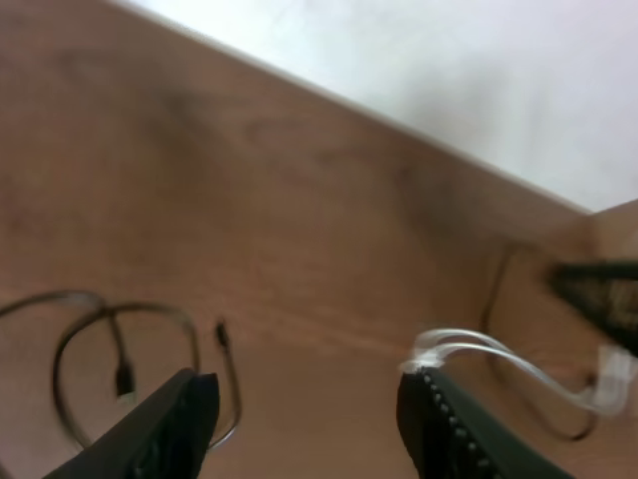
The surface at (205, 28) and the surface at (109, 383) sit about 405mm from each other.
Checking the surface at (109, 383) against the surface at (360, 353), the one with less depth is the surface at (109, 383).
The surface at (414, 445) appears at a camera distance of 87mm.
